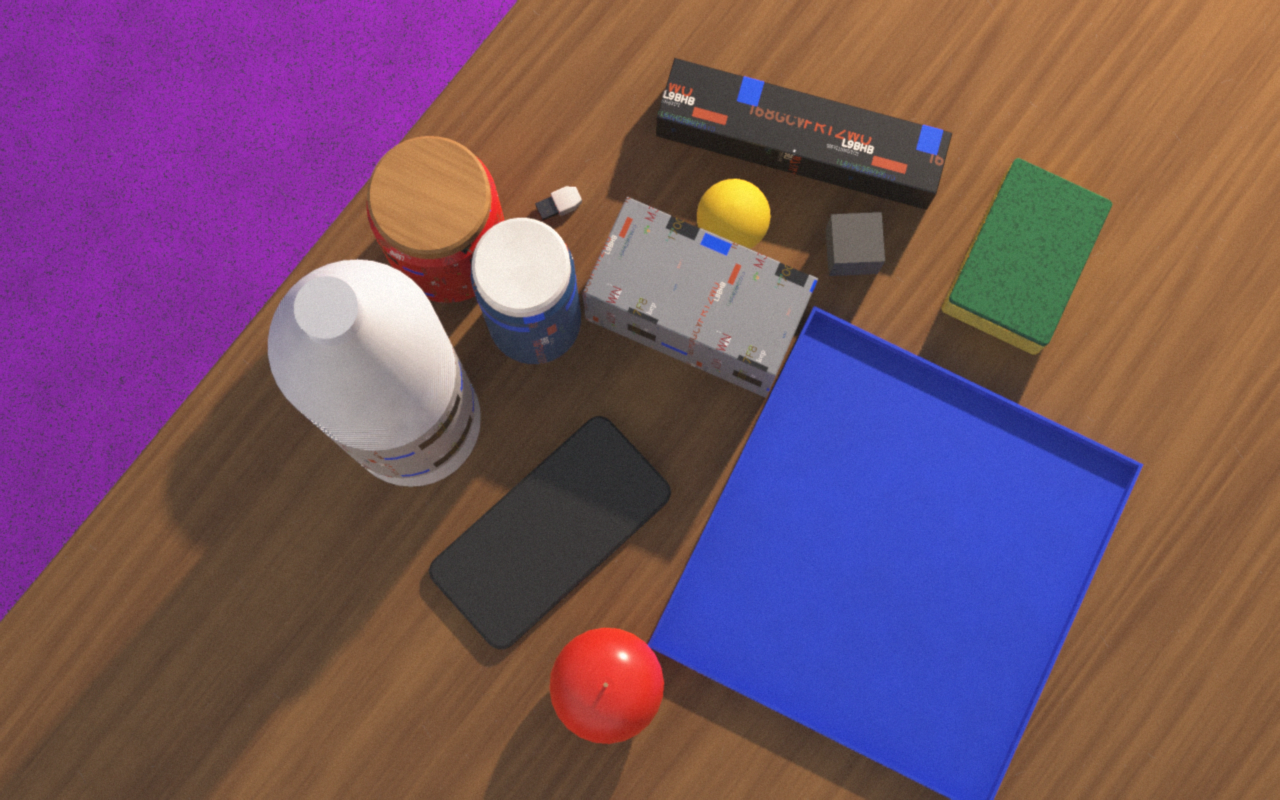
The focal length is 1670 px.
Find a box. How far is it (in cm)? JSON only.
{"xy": [802, 134], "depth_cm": 107.8}
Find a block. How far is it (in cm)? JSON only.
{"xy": [855, 244], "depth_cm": 107.0}
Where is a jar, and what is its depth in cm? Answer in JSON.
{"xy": [527, 290], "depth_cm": 95.0}
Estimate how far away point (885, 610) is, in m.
1.058
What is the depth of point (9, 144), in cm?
181.3
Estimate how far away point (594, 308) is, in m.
1.050
